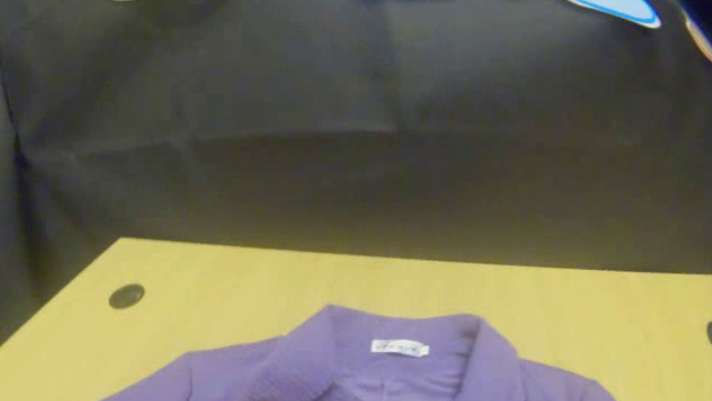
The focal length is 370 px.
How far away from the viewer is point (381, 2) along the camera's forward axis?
13.38 inches

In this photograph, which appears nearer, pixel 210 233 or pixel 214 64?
pixel 214 64

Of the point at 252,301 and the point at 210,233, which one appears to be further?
the point at 210,233

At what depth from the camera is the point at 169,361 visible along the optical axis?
246mm

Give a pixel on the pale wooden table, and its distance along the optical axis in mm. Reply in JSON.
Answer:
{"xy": [220, 290], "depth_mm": 344}

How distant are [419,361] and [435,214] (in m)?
0.223

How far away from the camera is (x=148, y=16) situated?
0.382 metres

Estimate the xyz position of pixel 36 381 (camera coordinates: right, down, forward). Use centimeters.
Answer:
(-29.3, 19.2, 19.2)

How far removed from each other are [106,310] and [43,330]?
0.090 m

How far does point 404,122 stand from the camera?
0.390 m

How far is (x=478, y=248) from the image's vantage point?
432 millimetres

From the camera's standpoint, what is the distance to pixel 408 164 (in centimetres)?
40.8

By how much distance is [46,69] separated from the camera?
43.4 cm

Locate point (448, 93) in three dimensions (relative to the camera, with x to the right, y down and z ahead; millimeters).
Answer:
(107, -131, 367)

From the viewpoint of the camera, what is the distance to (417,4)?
1.092 ft

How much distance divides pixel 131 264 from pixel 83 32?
450mm

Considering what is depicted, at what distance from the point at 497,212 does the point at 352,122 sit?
204 millimetres

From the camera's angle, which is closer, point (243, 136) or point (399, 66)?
point (399, 66)
